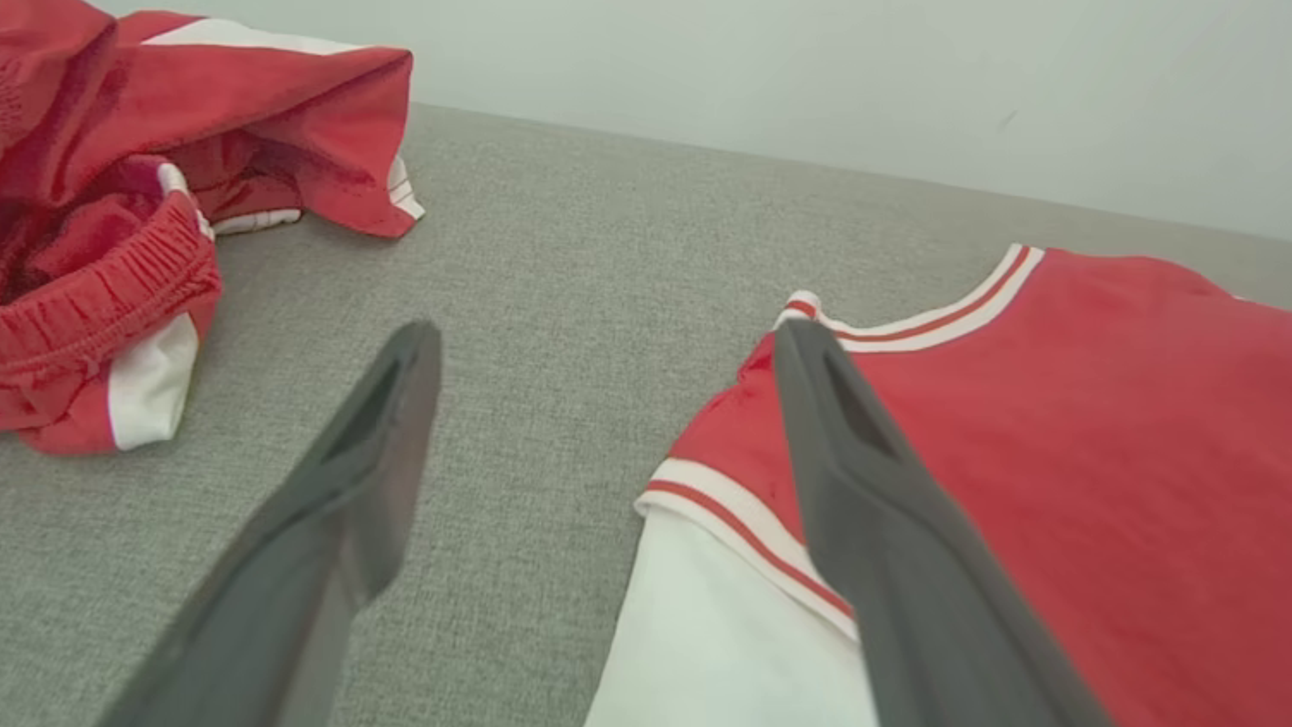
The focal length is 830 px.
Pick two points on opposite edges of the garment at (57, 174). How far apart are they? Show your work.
Real size ~ 12.2 cm
Edges: (6, 429), (92, 7)
Apparent size = sqrt((92 - 6)**2 + (429 - 7)**2) = 431 px
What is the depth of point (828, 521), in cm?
8.3
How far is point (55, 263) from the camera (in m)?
0.233
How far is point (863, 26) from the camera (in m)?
0.564
